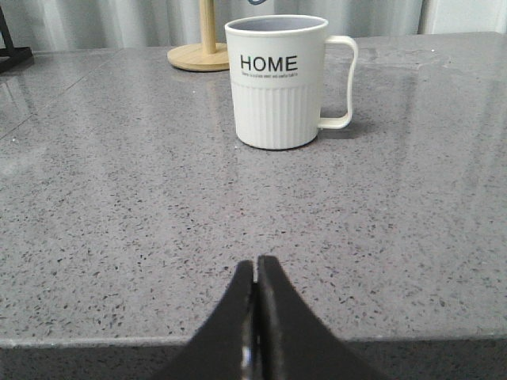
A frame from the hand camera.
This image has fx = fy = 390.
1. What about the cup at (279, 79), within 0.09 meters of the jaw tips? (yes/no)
No.
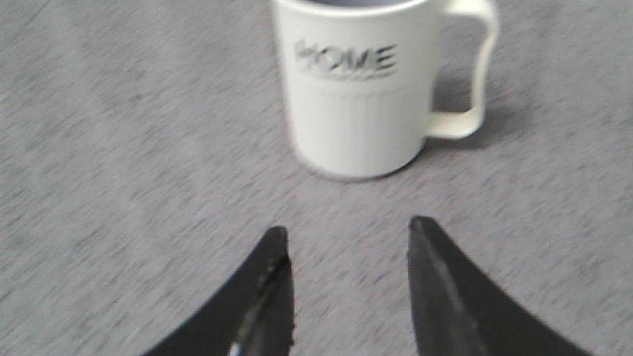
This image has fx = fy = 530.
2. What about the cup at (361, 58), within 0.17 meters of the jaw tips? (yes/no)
Yes.
